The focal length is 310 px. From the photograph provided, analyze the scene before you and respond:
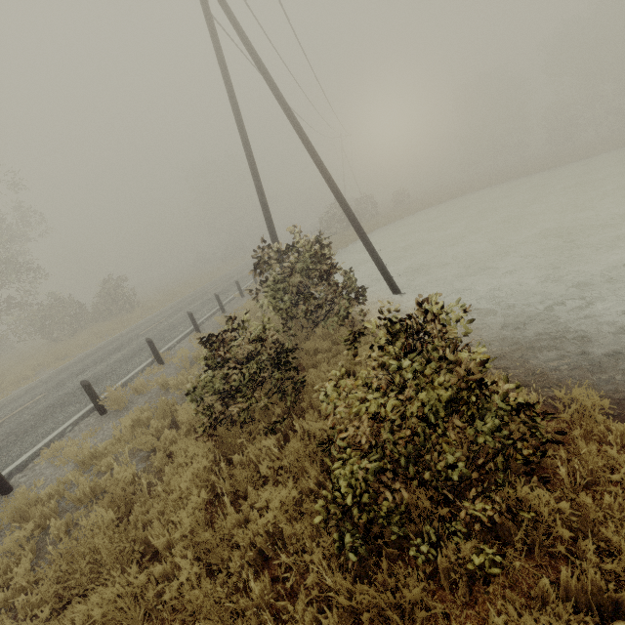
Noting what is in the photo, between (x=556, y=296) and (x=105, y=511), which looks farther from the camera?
(x=556, y=296)

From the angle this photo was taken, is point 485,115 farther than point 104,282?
Yes

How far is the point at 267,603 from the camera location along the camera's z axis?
122 inches

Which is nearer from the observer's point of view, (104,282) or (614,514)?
(614,514)

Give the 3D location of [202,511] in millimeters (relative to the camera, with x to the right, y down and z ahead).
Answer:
(-1414, 2559, 4023)

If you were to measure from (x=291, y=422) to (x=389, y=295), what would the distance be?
655cm

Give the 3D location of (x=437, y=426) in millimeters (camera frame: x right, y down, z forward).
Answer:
(1198, 1095, 3008)

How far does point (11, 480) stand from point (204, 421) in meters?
4.78

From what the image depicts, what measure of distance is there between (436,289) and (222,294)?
1375 cm

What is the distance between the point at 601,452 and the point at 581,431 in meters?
0.25

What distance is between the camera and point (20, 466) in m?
6.95

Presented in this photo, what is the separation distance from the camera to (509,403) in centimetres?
261

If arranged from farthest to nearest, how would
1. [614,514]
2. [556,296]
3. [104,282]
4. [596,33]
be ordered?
1. [596,33]
2. [104,282]
3. [556,296]
4. [614,514]

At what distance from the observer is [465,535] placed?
2959 millimetres

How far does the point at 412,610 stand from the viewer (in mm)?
2699

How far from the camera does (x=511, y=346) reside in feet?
19.4

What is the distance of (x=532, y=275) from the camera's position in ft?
29.1

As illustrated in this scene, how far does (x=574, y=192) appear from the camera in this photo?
707 inches

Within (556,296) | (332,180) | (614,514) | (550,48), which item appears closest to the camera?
(614,514)

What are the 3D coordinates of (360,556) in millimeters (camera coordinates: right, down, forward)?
(467, 2356, 3021)
